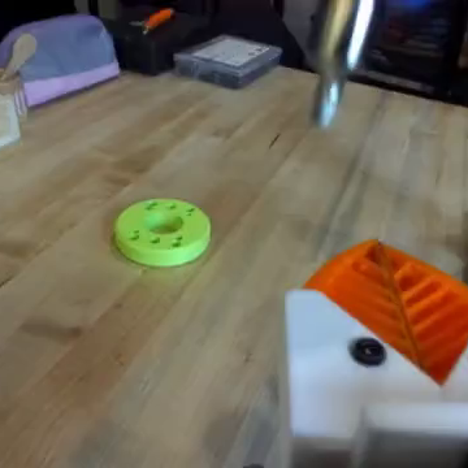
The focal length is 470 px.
[request] Is the lime-green disc at (164,226) small enough across to fit a 2 inches opening? (yes/no)
[reply] No
[request] Need depth of the lime-green disc at (164,226) from the camera. [inches] Round it. Say it as you would aloud.
[reply] Eighteen inches
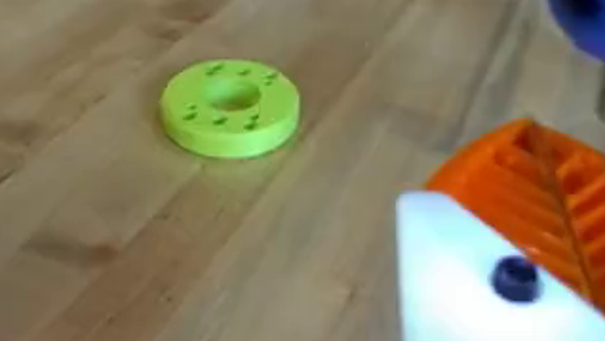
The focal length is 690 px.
[request] Need depth of the lime-green disc from the camera. [inches] Round it. Say it as you would aloud.
[reply] Eighteen inches
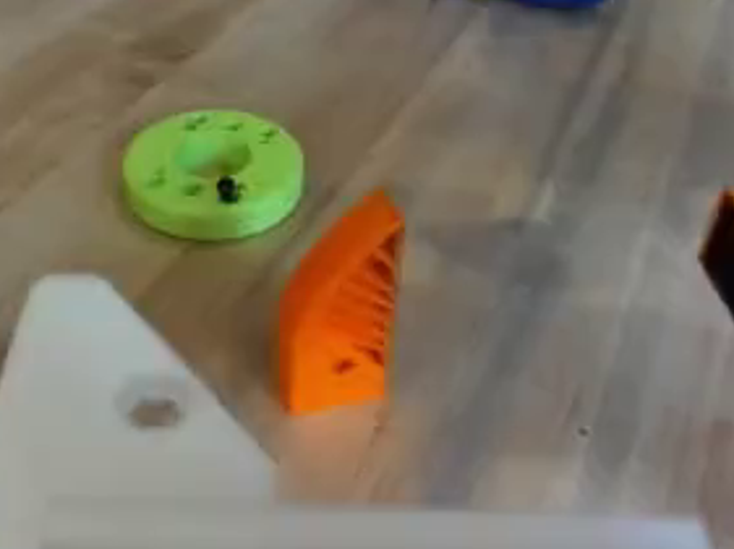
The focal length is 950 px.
[request] Need depth of the lime-green disc from the camera. [inches] Round it. Say it as you would aloud.
[reply] Nineteen inches
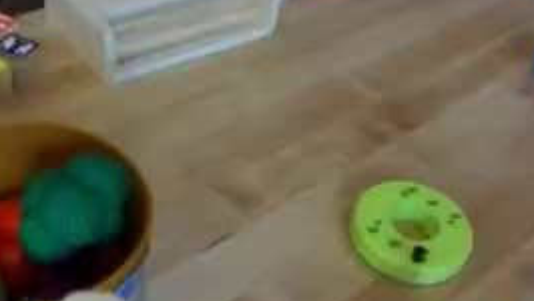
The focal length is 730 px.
[request] Need depth of the lime-green disc at (410,229) from the camera. [inches] Round it. Say it as you would aloud.
[reply] Twenty-one inches
